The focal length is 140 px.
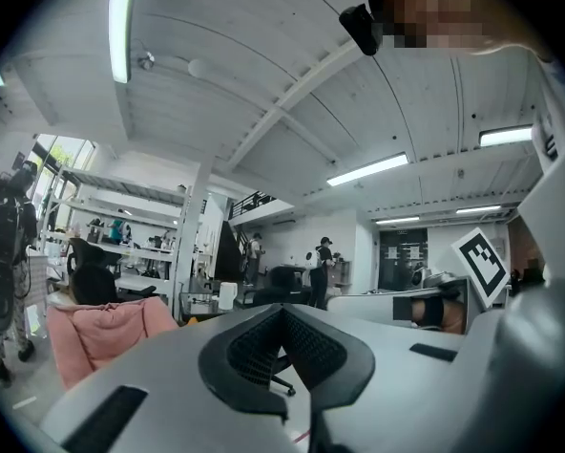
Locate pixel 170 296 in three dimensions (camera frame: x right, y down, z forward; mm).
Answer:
(-1457, 902, 1460)

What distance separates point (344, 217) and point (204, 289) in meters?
3.906

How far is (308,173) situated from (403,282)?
5261 mm

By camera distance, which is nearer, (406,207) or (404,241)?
(406,207)

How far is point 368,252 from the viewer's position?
4344 mm

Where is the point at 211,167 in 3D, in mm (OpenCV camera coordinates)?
(-1305, -1095, 2402)

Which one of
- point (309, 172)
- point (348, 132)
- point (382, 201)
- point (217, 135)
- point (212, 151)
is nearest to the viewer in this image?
point (348, 132)

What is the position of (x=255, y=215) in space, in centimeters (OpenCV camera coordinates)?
(-106.1, -43.3, 554.5)

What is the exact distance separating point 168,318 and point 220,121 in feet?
7.582

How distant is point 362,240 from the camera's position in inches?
158.55

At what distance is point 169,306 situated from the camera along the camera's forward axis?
141.4cm

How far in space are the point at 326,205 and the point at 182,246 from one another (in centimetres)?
375.0

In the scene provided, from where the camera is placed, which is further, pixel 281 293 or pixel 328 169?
pixel 328 169

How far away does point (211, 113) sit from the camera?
1543 mm

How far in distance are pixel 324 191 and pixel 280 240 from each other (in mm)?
2958

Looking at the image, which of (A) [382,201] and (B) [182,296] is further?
(A) [382,201]

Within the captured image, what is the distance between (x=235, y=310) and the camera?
1.238m

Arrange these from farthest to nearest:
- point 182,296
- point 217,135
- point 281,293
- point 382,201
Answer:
point 382,201 → point 217,135 → point 182,296 → point 281,293

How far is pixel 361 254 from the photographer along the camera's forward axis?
391.9cm

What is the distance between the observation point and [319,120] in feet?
5.260

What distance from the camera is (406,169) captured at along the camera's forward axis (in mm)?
2111

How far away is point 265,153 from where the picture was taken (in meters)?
2.365

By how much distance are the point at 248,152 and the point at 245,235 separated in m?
4.791
